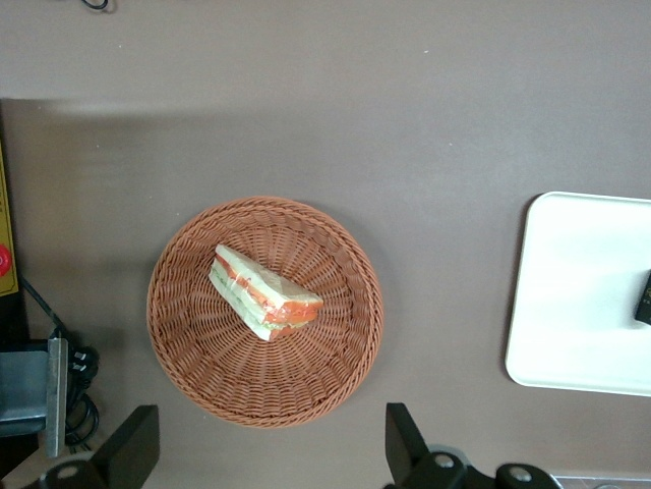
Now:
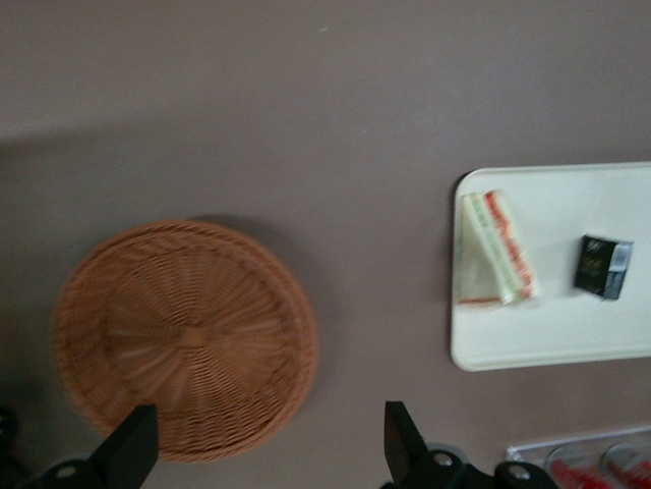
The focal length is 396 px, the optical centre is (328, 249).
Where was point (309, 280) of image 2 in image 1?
[380, 273]
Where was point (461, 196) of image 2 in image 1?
[533, 213]
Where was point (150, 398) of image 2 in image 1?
[218, 361]
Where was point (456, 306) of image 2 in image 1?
[516, 318]
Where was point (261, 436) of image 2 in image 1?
[317, 412]
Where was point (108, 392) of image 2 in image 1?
[184, 347]
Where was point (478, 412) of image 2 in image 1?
[524, 429]
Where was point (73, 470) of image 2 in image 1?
on the gripper
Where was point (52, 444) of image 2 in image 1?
[123, 390]
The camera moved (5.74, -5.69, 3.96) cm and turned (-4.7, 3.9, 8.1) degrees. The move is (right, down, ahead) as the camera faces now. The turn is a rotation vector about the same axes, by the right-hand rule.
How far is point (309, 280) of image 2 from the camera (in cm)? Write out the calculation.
In image 1: (380, 273)
Lens distortion: small
Corrected for the turn = (380, 273) rotated by (4.7, -3.9, -8.1) degrees = (353, 235)
Disparity in y = 235 - 280 = -45 px
Pixels from centre = 235 - 249 = -14 px
Depth = (focal length × move down - pixels from centre × move ahead) / disparity = (396 × (-5.69) - (-14) × 3.96) / (-45) = (-2253.24 - (-55.44)) / (-45) = -2197.8 / (-45) = 48.8 cm
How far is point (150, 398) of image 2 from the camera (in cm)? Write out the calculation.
In image 1: (218, 361)
Lens distortion: small
Corrected for the turn = (218, 361) rotated by (4.7, -3.9, -8.1) degrees = (206, 345)
Disparity in x = 206 - 150 = 56 px
Pixels from centre = 206 - 328 = -122 px
Depth = (focal length × move right - pixels from centre × move ahead) / disparity = (396 × 5.74 - (-122) × 3.96) / 56 = (2273.04 - (-483.12)) / 56 = 2756.16 / 56 = 49.2 cm
